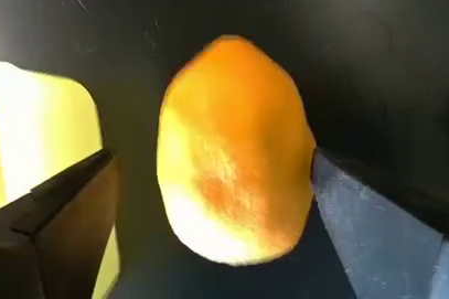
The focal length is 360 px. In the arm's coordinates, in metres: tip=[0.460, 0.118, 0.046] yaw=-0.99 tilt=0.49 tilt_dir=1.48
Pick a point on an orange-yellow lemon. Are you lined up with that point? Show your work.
Orange-yellow lemon: pixel (236, 151)
Going straight down, the gripper lands at: (220, 166)
Gap right in the image ≈ 0.006 m
Gap up in the image ≈ 0.005 m
Image right, in the arm's axes = (cos(yaw), sin(yaw)) = (cos(-0.99), sin(-0.99)) = (0.549, -0.836)
Image up, in the arm's axes = (-sin(yaw), cos(yaw)) = (0.836, 0.549)
Move = gap right * image right + gap up * image up = 0.006 * (0.549, -0.836) + 0.005 * (0.836, 0.549) = (0.007, -0.002) m
Target = tip + move = (0.460, 0.118) + (0.007, -0.002) = (0.467, 0.116) m
Distance to move = sqrt(0.007^2 + (-0.002)^2) = 0.007 m
Lined up (within 0.02 m)? 0.007 < 0.02, so yes
